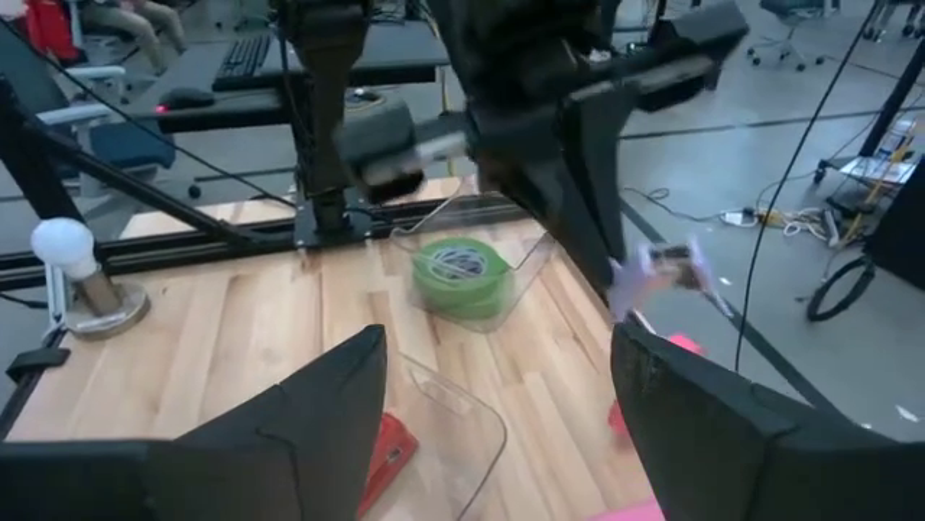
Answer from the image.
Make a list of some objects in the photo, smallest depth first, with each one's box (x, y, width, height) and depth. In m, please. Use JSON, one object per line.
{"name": "clear plastic container", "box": [361, 357, 146, 164], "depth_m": 0.500}
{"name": "white light bulb", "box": [30, 217, 68, 64], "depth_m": 0.558}
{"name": "metal lamp base", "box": [65, 282, 85, 60], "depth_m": 0.614}
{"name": "green tape roll", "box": [412, 237, 101, 83], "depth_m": 0.632}
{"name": "clear plastic container", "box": [392, 175, 163, 158], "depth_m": 0.665}
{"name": "black computer mouse", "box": [160, 88, 55, 22], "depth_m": 1.111}
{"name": "black keyboard", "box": [212, 35, 61, 56], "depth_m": 1.254}
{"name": "blue office chair", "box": [0, 25, 176, 172], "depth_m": 2.057}

